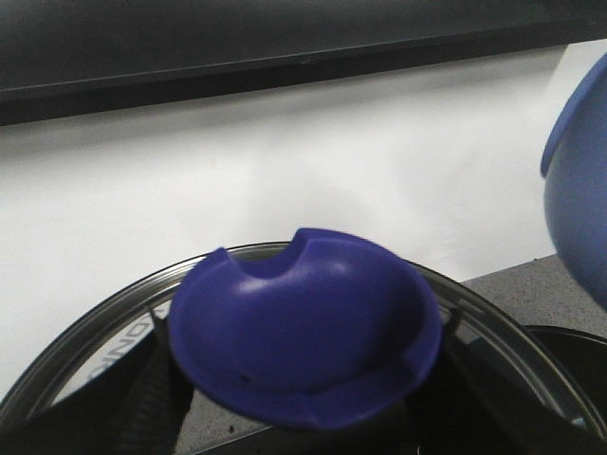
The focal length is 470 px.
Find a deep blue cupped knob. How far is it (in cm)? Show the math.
Pixel: (303, 336)
Edge pixels: (168, 329), (441, 329)
Size in pixels = 441 - 168 = 273 px
True size ≈ 5.4 cm
Depth = focal length × true size / size in pixels = 470 × 5.4 / 273 = 9.3 cm
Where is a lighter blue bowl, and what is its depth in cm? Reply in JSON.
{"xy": [580, 190], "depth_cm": 22.0}
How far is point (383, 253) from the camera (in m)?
0.110
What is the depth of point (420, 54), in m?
0.340
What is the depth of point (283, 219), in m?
0.448
